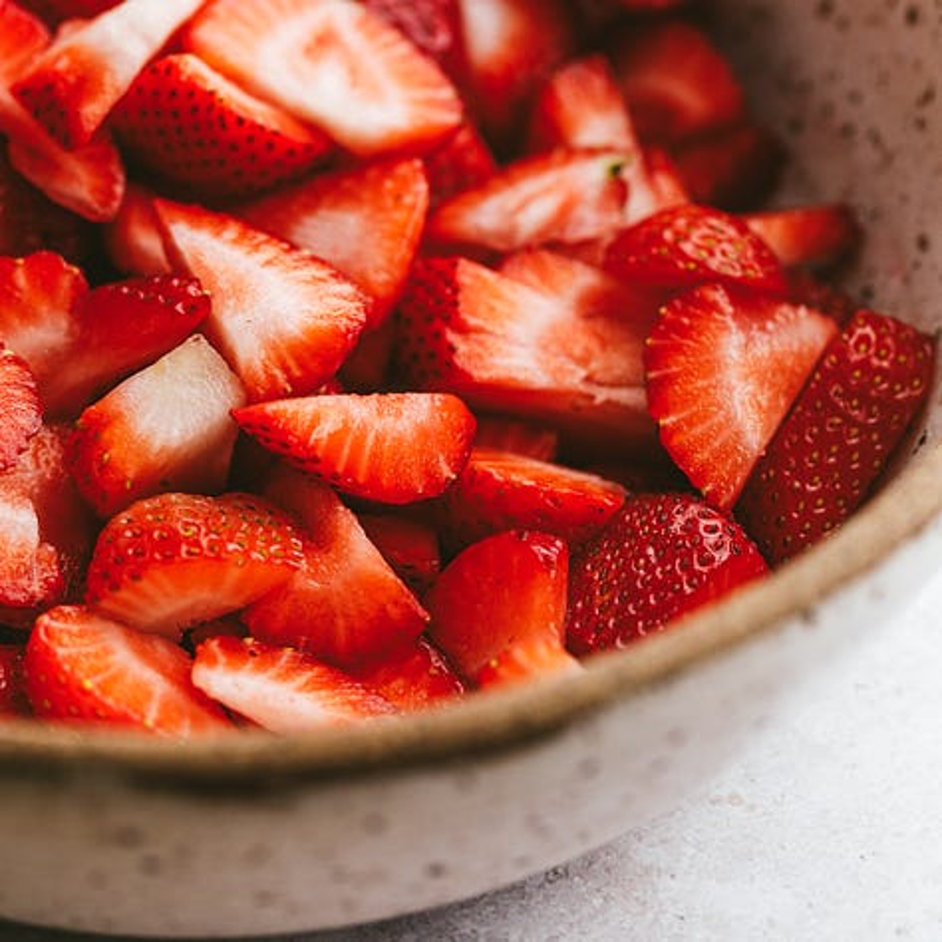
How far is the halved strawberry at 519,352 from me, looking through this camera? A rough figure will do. About 0.30 m
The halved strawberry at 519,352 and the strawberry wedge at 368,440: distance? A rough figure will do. About 0.03 m
